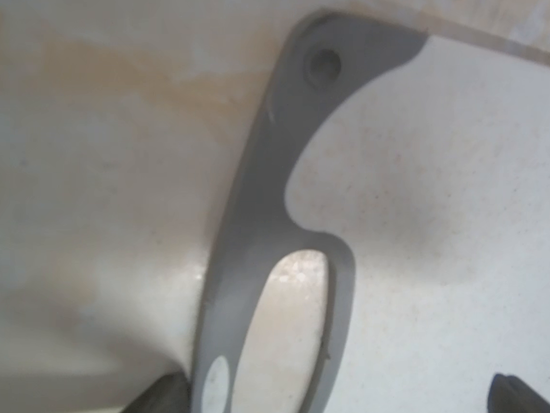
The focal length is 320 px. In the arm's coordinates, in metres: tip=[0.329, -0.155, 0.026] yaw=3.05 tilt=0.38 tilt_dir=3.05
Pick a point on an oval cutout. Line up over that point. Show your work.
Oval cutout: pixel (275, 370)
Where the gripper would land: (313, 348)
Gap right in the picture ≈ -0.013 m
Gap up in the picture ≈ -0.004 m
Picture right, in the arm's axes = (cos(yaw), sin(yaw)) = (cos(3.05), sin(3.05)) = (-0.996, 0.091)
Picture up, in the arm's axes = (-sin(yaw), cos(yaw)) = (-0.091, -0.996)
Move = gap right × picture right + gap up × picture up = -0.013 × (-0.996, 0.091) + (-0.004) × (-0.091, -0.996) = (0.013, 0.003) m
Target = tip + move = (0.329, -0.155) + (0.013, 0.003) = (0.342, -0.152) m
Length of the move = √(0.013² + 0.003²) = 0.013 m
Lined up before the move (within 0.02 m)? 0.013 < 0.02, so yes
